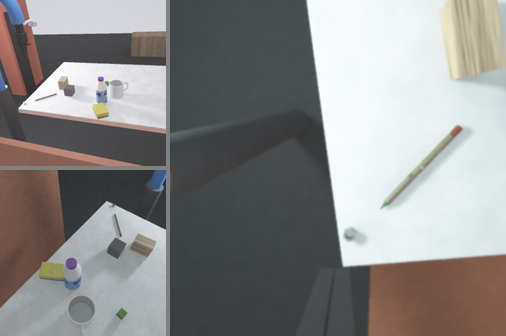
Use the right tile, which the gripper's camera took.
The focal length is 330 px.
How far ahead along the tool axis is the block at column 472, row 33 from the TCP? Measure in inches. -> 6.9in
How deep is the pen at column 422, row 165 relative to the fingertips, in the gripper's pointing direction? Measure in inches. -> 8.9in
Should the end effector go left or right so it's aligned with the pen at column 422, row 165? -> Right
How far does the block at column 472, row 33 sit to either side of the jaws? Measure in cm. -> 12.2cm to the right
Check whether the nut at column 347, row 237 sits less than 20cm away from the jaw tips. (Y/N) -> N
